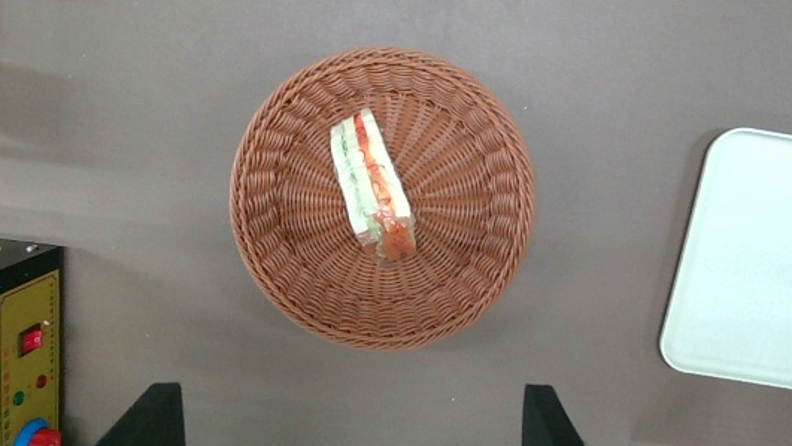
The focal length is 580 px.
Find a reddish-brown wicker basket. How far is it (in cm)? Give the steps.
Pixel: (470, 275)
Edges: (245, 130), (518, 266)
Apparent size = sqrt((518 - 245)^2 + (266 - 130)^2) = 305 px
Actual size: about 29.3 cm
Distance = focal length * actual size / apparent size = 580 * 29.3 / 305 = 55.7 cm
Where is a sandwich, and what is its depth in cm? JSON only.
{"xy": [370, 184], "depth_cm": 50.4}
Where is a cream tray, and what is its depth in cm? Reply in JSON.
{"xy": [785, 266], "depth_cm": 60.4}
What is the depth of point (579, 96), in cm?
58.5
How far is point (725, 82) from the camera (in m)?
0.58
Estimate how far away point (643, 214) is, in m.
0.60
